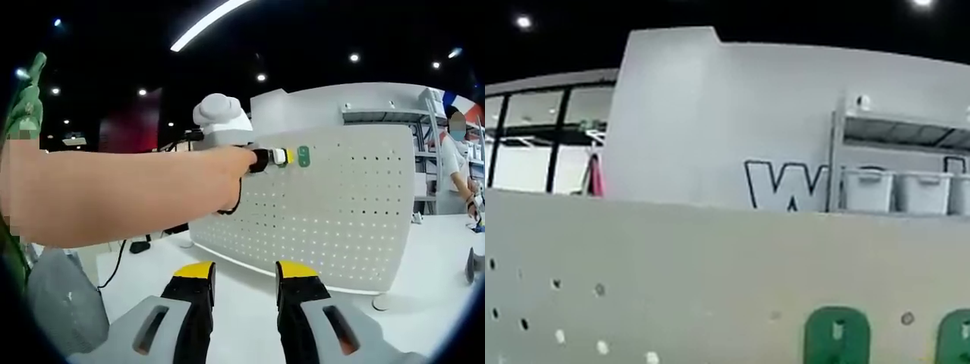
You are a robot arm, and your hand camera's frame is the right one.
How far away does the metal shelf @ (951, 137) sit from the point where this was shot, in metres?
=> 2.08 m.
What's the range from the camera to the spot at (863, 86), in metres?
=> 2.54 m.
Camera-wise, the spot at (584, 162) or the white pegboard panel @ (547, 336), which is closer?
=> The white pegboard panel @ (547, 336).
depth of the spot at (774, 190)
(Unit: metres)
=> 2.55 m.
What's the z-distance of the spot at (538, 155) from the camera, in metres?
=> 3.70 m.
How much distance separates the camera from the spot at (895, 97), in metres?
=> 2.48 m.
